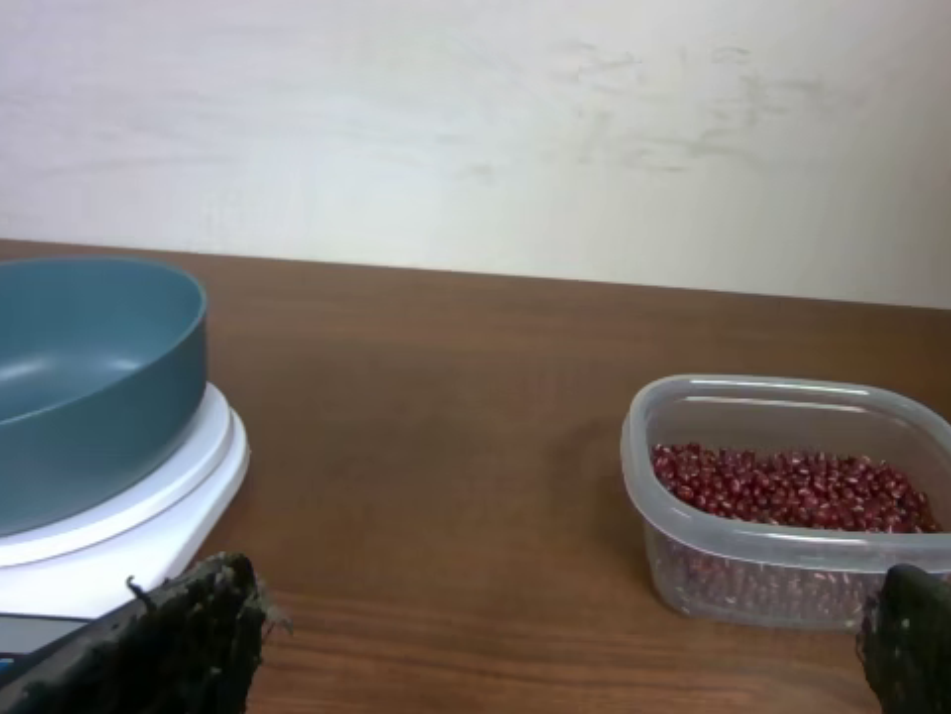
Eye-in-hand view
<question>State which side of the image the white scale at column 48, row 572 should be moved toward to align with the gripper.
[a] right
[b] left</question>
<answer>a</answer>
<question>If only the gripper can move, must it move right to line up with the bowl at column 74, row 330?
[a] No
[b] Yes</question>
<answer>a</answer>
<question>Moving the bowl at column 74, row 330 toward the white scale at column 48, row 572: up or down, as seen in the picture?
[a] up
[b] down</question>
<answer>b</answer>
